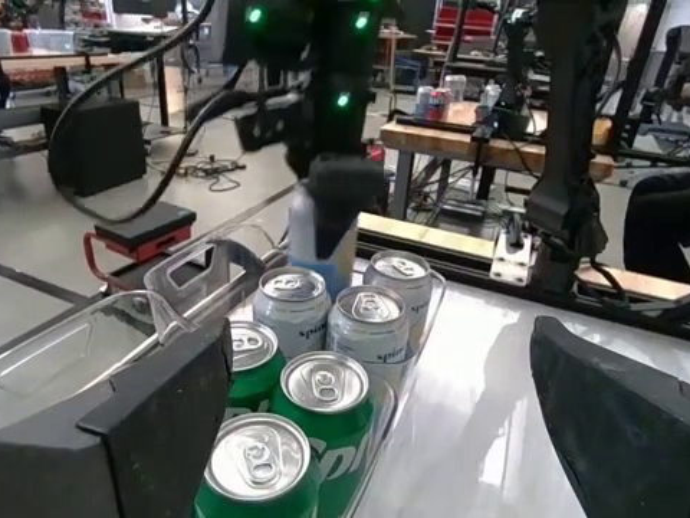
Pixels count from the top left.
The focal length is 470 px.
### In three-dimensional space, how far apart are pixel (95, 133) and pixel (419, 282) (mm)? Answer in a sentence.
Going straight from pixel (95, 133) to pixel (419, 282) covers 3365 mm.

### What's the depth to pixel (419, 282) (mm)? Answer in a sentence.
Along the camera's viewing axis, pixel (419, 282) is 413 mm out.

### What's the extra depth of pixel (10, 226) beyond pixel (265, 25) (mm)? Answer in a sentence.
How much farther pixel (10, 226) is than pixel (265, 25) from the camera: 2362 mm.

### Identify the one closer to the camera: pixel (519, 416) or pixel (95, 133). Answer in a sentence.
Measured from the camera, the closer of pixel (519, 416) and pixel (95, 133) is pixel (519, 416).

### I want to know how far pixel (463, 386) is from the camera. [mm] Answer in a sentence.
The scene depth at pixel (463, 386) is 477 mm.

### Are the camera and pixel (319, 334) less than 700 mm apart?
Yes

